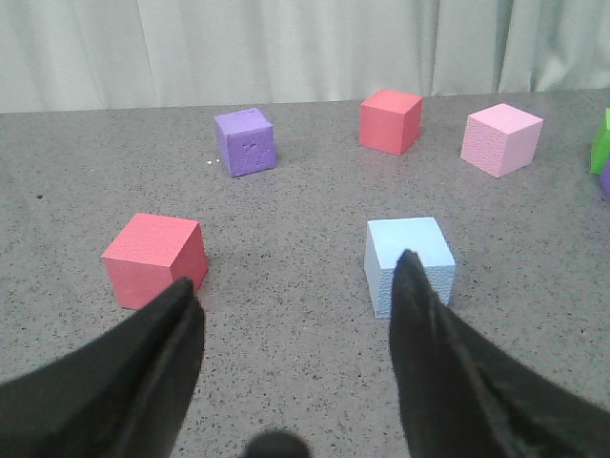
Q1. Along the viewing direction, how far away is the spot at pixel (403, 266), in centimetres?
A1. 11.2 centimetres

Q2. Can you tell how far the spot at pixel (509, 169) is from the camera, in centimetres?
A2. 57.0 centimetres

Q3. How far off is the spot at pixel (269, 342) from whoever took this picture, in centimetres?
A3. 38.3 centimetres

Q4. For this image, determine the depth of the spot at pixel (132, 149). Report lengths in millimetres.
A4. 653 millimetres

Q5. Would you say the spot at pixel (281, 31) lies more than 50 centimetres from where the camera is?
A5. yes

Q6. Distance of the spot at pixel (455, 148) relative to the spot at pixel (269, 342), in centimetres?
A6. 38.5 centimetres

